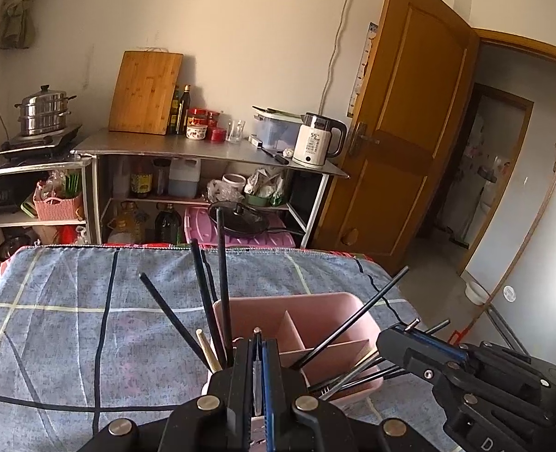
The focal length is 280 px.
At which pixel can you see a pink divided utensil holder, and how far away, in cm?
(308, 301), 26.4 cm

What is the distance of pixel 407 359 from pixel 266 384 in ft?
0.295

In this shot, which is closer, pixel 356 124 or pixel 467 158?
pixel 356 124

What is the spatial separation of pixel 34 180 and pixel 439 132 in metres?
2.191

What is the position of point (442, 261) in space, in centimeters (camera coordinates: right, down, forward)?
(180.9, 31.2, 272.5)

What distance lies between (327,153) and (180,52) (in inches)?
36.31

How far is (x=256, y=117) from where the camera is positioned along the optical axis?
1395mm

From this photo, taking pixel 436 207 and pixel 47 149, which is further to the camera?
pixel 436 207

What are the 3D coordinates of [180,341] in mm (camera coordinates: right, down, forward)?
(-125, 145, 326)

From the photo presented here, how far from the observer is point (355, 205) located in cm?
158.2

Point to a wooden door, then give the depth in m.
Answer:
(409, 125), 1.417 m

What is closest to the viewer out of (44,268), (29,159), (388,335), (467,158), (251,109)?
(388,335)

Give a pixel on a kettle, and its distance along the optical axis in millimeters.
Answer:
(316, 139), 1207 millimeters

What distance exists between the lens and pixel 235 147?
134.1 centimetres

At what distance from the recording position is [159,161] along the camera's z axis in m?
1.371

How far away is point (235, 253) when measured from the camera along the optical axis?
53.6 centimetres

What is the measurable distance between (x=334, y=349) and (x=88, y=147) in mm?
1148

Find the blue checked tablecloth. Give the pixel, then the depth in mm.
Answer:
[77,343], 269 mm

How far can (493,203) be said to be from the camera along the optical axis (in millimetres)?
2241

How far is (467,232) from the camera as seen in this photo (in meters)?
3.492

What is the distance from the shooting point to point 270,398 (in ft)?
0.249
